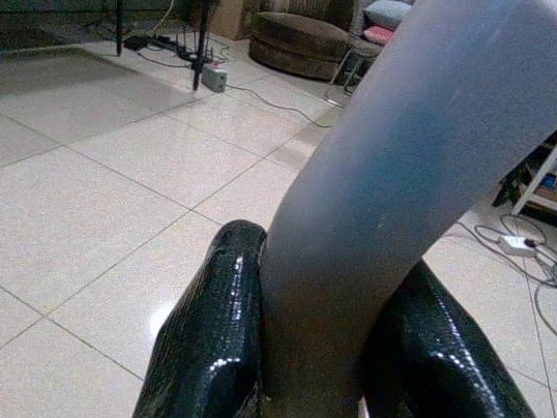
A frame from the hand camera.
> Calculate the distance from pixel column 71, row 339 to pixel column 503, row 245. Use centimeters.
130.6 cm.
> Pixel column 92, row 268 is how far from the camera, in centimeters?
92.2 cm.
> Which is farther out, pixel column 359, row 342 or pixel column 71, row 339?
Pixel column 71, row 339.
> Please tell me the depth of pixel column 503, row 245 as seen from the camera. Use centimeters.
140.8 cm.
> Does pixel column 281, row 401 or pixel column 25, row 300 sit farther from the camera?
Pixel column 25, row 300.
